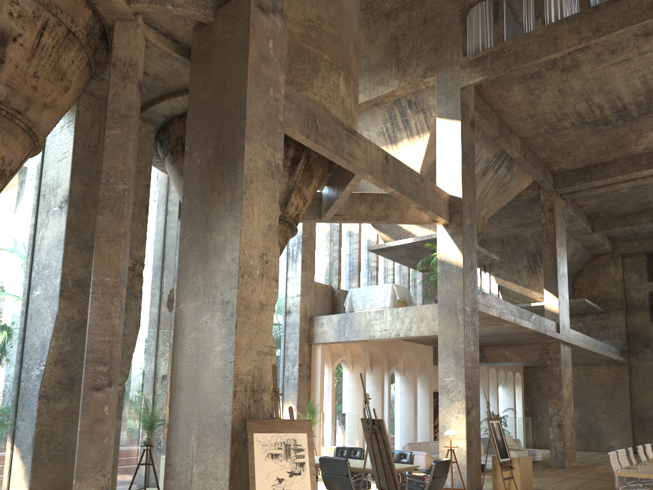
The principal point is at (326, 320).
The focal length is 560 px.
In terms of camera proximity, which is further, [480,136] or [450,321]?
[480,136]

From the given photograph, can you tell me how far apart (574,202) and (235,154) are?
17.7 metres

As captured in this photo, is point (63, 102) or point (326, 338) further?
point (326, 338)

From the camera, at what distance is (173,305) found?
1192cm

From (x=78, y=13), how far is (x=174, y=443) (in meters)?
5.11

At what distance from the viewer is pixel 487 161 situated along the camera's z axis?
16222 mm

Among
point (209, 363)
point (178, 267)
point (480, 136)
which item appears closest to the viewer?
point (209, 363)

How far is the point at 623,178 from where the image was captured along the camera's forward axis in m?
17.2

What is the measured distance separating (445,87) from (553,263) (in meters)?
7.72

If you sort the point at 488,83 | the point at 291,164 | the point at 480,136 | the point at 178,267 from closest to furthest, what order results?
the point at 178,267 < the point at 291,164 < the point at 488,83 < the point at 480,136

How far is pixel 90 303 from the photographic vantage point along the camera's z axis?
6376 mm

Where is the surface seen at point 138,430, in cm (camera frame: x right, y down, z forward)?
(-1310, 768, 3909)

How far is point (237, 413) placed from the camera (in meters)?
5.83

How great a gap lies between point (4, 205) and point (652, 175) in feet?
73.5

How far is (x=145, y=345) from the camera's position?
140 ft

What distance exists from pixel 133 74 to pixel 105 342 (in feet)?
10.8

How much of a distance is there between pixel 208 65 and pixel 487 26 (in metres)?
8.49

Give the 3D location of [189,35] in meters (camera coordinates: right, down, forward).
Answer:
(-1.79, -3.74, 7.35)

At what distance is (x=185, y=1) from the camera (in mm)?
6748

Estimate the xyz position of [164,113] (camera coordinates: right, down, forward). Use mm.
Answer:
(-2630, -3375, 9116)

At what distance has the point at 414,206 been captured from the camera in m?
11.2

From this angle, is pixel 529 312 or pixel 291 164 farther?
pixel 529 312

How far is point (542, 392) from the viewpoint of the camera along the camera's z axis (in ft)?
87.1
